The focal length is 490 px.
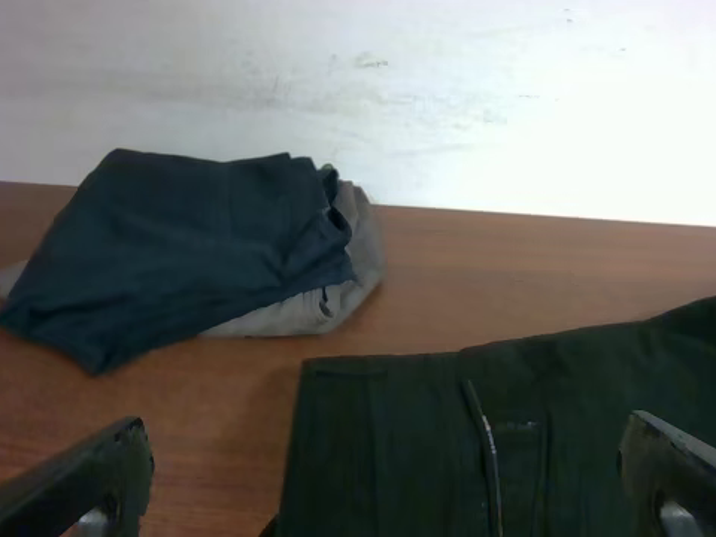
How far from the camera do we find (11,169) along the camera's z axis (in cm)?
64.2

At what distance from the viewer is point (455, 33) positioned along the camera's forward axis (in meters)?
0.513

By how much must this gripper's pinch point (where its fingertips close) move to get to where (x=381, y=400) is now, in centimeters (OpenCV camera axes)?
(1.1, 5.5, 23.3)

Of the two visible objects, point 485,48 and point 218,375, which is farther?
point 485,48

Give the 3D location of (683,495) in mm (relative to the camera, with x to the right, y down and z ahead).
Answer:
(52, 36, 73)

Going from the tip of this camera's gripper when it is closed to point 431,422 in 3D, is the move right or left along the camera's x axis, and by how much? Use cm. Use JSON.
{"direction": "right", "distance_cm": 4.3}

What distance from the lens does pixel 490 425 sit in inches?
12.16

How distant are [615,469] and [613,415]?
4.6 cm

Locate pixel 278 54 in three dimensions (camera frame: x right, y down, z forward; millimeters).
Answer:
(-87, -237, 541)

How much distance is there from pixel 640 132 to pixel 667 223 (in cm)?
13.5

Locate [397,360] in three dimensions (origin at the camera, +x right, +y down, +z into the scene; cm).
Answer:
(3.0, 6.9, 36.4)

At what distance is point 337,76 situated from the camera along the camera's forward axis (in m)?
0.548

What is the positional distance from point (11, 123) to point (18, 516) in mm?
694

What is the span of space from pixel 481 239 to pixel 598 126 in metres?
0.194

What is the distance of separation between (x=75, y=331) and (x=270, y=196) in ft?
0.685

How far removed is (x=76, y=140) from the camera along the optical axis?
0.614m

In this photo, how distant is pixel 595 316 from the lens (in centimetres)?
42.3

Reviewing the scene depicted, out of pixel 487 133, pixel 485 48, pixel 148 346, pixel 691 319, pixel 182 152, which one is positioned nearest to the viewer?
pixel 148 346

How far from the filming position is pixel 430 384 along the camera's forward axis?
0.342 m

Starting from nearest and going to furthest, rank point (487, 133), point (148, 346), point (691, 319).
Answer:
point (148, 346), point (691, 319), point (487, 133)

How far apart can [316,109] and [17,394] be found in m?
0.399

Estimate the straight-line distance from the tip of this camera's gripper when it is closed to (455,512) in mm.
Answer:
199

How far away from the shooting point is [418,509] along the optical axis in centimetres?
26.3

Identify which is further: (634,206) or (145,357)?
(634,206)

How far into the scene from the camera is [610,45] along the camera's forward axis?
50.5 centimetres

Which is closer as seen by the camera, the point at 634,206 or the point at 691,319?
the point at 691,319

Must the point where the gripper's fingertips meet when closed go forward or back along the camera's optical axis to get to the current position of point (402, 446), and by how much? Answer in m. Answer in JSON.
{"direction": "forward", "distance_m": 0.202}
